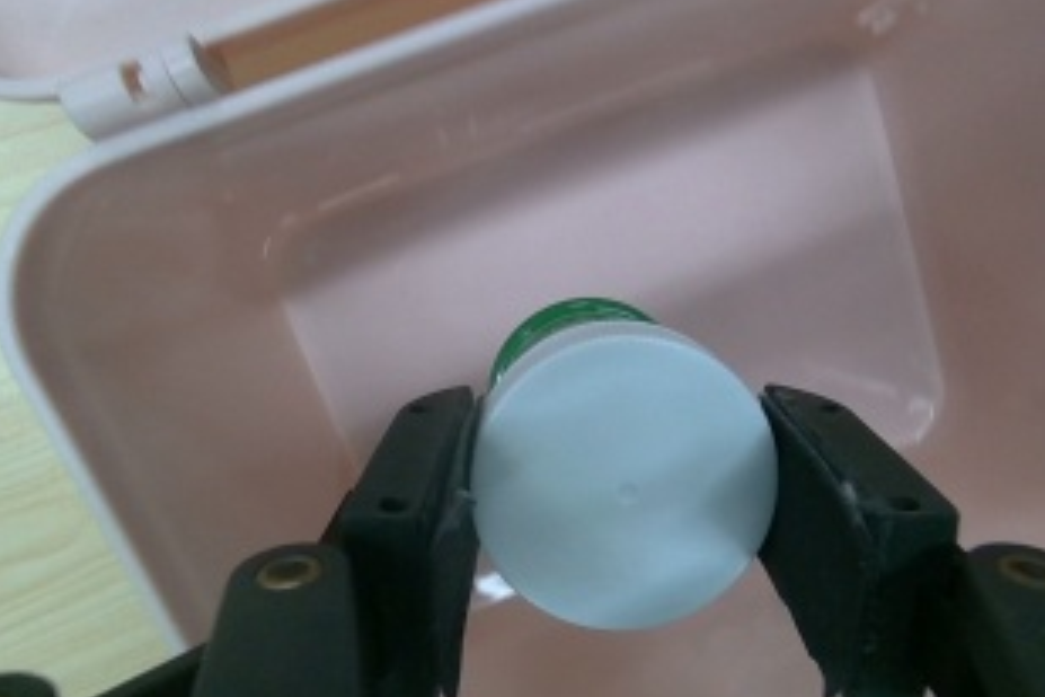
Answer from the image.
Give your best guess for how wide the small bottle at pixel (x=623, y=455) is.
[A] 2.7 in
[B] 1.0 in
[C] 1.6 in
[C]
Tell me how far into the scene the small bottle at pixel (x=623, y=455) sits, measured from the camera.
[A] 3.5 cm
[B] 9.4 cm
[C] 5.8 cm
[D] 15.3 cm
[B]
